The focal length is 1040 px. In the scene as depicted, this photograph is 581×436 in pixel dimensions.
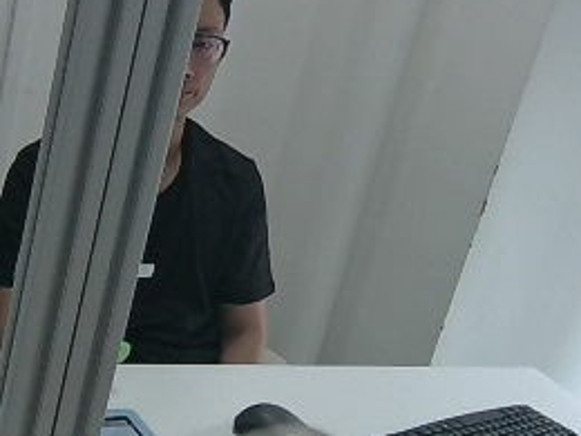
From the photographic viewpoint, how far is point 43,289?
55.2 cm

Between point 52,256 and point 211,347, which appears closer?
point 52,256

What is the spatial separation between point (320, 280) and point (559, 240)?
61.3 centimetres

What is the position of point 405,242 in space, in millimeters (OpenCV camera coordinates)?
(284, 62, 2607)

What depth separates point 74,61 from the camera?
52.3 cm

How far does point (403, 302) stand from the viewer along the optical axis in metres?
2.607

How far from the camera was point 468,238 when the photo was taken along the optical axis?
245.8cm

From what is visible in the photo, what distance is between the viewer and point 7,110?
2.497m

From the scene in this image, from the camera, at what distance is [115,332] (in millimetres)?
580

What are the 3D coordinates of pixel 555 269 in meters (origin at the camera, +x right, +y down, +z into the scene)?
(0.655, 0.130, 2.632)

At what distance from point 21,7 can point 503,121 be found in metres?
1.138

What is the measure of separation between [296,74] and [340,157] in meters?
0.299

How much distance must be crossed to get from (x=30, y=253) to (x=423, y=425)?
103.6cm

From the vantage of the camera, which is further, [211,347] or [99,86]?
[211,347]

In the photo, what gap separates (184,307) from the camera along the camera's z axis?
5.567 ft

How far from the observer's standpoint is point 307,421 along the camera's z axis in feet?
4.704

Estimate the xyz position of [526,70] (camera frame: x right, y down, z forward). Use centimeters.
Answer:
(51.3, -32.0, 235.3)

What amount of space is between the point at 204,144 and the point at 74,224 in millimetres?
1211

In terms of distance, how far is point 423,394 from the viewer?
163.2 cm

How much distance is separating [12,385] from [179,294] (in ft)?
3.705
